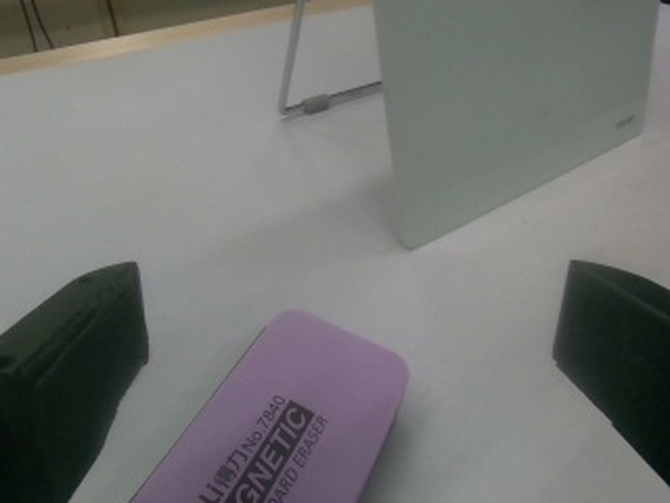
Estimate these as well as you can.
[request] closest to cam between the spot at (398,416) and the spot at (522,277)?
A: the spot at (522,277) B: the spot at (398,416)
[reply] B
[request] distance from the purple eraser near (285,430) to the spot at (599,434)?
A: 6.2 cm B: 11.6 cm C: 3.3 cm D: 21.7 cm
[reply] B
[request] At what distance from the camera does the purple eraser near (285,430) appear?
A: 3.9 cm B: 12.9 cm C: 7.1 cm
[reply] B
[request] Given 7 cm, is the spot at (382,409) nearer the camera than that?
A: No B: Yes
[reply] A
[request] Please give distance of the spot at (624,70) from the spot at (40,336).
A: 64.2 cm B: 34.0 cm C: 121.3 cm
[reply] B
